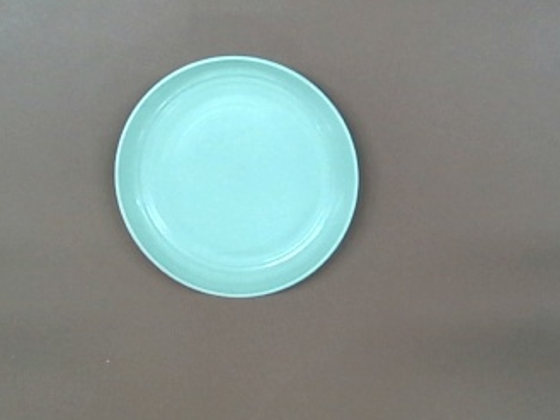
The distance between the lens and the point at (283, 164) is 21.8 inches.
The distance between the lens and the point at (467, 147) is 21.6 inches.
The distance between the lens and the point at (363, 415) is 23.5 inches.
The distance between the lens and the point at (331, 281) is 22.7 inches.
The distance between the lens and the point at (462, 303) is 22.6 inches.
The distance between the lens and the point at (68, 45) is 21.7 inches.
